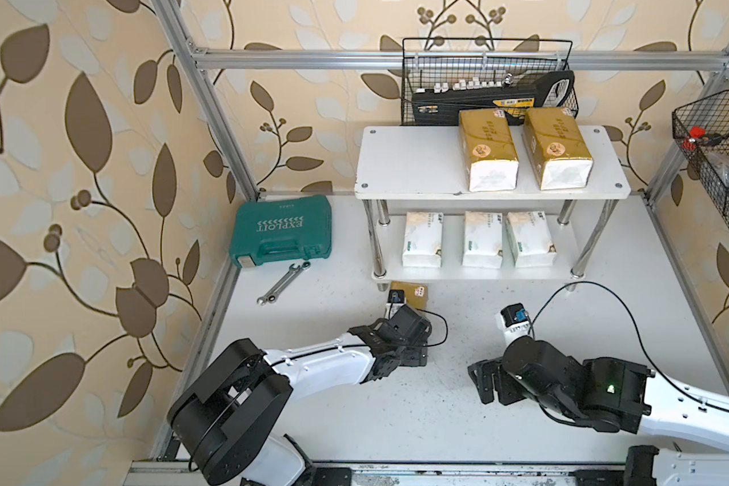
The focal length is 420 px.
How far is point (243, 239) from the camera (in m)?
1.07
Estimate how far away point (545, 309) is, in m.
0.66
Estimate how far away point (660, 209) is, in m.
1.26
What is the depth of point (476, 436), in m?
0.82
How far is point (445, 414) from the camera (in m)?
0.84
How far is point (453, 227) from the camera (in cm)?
106.6
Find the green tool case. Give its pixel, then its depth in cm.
(297, 228), 108.8 cm
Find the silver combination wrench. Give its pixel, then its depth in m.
(269, 297), 1.011 m
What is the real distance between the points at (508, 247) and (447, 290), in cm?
18.4
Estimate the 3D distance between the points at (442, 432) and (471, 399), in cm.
8.7
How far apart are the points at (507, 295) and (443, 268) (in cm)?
17.5
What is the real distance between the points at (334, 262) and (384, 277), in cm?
19.0
